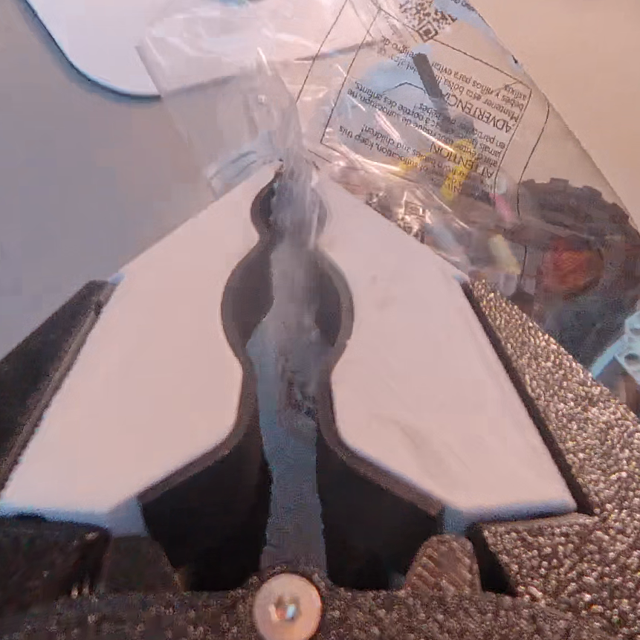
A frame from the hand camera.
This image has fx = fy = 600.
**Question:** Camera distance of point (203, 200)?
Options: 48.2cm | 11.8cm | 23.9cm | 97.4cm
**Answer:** 23.9cm

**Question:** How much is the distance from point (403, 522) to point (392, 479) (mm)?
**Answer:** 6mm

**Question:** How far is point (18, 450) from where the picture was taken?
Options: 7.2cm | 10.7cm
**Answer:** 7.2cm

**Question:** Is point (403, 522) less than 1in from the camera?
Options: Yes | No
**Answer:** No

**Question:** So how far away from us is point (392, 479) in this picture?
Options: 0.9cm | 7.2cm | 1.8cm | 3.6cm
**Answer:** 7.2cm

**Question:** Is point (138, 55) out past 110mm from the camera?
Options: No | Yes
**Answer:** Yes

